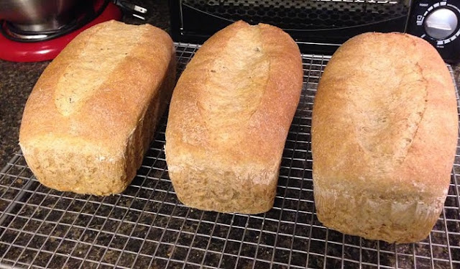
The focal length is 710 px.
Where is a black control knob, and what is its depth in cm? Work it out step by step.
Position in the image: (440, 23)
Edges: (425, 31), (456, 14)
Size in the image = sqrt((456 - 425)^2 + (31 - 14)^2) = 35 px
Physical size: about 4.0 cm
Distance from the camera = focal length * physical size / size in the image = 710 * 4.0 / 35 = 81.1 cm
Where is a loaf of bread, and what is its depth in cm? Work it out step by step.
Position in the image: (383, 138)
Edges: (377, 239), (390, 33)
Size in the image = sqrt((390 - 377)^2 + (239 - 33)^2) = 206 px
Physical size: about 19.7 cm
Distance from the camera = focal length * physical size / size in the image = 710 * 19.7 / 206 = 67.9 cm
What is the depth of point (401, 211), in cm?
64.7
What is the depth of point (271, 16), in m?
0.87
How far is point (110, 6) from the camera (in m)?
0.97
